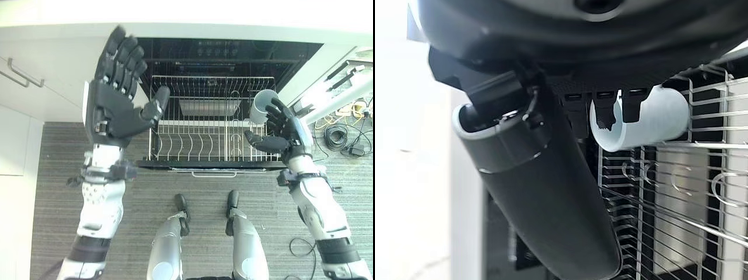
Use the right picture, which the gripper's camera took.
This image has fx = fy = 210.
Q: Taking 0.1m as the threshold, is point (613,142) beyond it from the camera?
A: yes
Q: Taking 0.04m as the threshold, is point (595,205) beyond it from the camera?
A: yes
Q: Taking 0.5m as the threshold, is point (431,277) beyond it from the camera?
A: no
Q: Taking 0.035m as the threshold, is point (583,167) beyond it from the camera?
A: yes
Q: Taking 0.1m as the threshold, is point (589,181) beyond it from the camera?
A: no
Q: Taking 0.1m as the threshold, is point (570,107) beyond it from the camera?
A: yes
